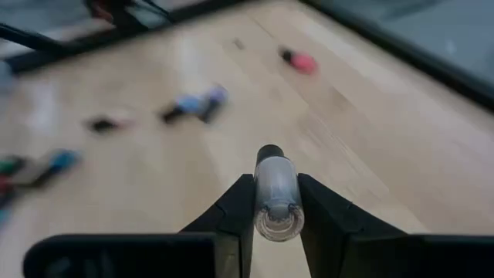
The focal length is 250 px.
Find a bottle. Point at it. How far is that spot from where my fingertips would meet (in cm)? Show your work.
Where the fingertips would meet: at (272, 183), depth ≈ 10.9 cm
Bottle: at (279, 220), depth ≈ 8.3 cm
Forward = object depth - fingertip depth = 8.3 - 10.9 = -2.6 cm
Right of the fingertips ≈ 0.0 cm
Down from the fingertips ≈ 0.8 cm
Straight-line distance = √(forward² + right² + down²) = √((-2.6)² + 0.0² + 0.8²) = 2.7 cm
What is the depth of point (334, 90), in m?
0.337
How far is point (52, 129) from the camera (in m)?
0.354
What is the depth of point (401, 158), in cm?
25.6
